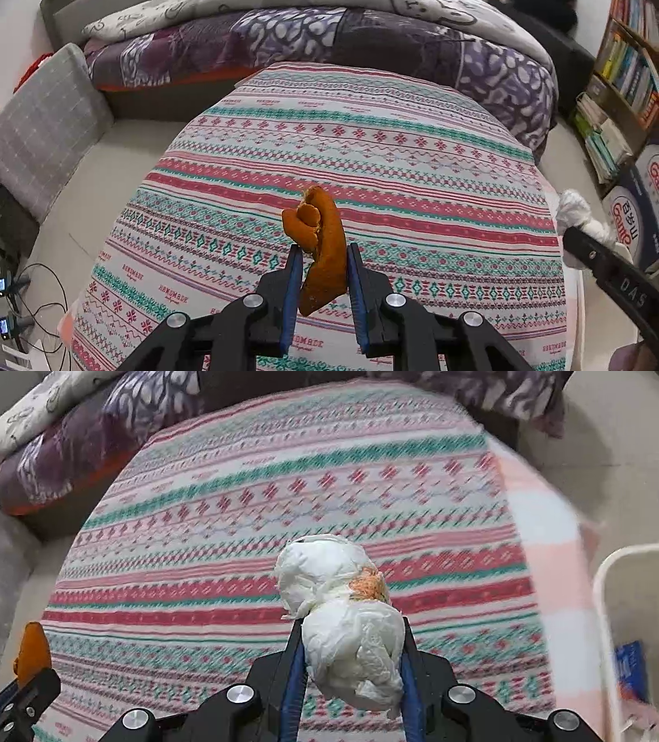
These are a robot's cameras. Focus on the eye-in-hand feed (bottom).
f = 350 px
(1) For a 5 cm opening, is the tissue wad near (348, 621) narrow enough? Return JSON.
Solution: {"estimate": true}
